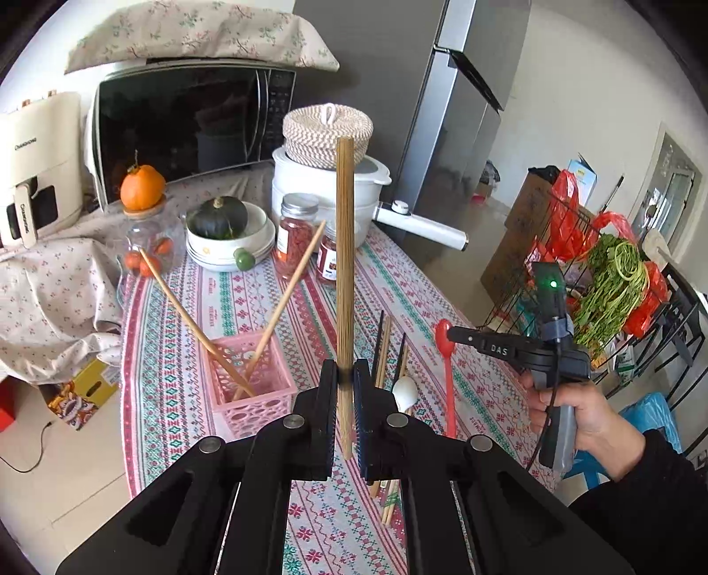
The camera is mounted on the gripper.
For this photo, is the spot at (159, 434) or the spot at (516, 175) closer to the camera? The spot at (159, 434).
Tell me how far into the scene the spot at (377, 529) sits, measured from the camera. Approximately 209 millimeters.
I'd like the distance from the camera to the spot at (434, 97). Approximately 485 millimeters.
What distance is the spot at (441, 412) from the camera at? Approximately 336 millimeters.
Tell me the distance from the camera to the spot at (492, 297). Approximately 1151 millimeters.
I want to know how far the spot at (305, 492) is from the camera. Approximately 232 millimeters.
